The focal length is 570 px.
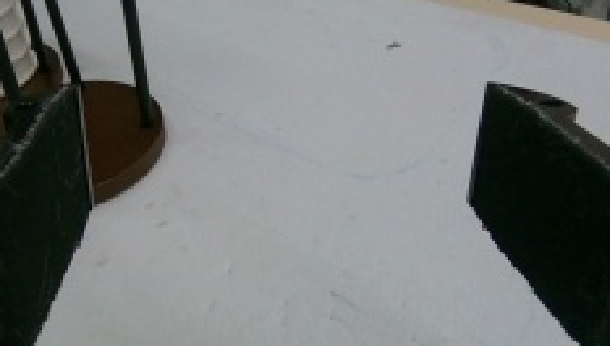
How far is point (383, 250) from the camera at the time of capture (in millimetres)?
245

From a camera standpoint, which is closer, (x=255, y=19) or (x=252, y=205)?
(x=252, y=205)

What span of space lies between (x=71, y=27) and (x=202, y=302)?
28.7 cm

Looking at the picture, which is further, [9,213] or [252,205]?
[252,205]

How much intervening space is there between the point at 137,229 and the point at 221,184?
47mm

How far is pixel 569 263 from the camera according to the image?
0.291 ft

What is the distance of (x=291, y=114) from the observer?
0.322m

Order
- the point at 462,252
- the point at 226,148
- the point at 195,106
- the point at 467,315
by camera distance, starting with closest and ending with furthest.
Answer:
the point at 467,315 → the point at 462,252 → the point at 226,148 → the point at 195,106

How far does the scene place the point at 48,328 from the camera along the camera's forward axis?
0.212 meters

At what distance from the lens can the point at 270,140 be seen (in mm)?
303

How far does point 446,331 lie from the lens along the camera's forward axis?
21.6 cm

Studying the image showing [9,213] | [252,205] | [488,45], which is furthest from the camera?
[488,45]

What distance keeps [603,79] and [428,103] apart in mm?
103

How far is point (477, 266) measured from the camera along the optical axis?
23.9cm

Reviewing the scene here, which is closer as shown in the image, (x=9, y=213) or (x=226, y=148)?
(x=9, y=213)

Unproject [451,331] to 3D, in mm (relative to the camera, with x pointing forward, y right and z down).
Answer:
(216, 52, 57)

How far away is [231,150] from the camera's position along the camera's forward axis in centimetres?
29.7

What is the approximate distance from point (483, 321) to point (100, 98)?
0.748 ft

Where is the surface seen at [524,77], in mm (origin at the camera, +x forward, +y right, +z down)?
(349, 127, -56)

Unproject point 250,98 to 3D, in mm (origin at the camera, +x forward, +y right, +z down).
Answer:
(335, -33, -44)

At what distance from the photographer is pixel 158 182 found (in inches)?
10.92

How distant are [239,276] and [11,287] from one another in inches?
6.37

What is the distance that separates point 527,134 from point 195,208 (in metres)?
0.190
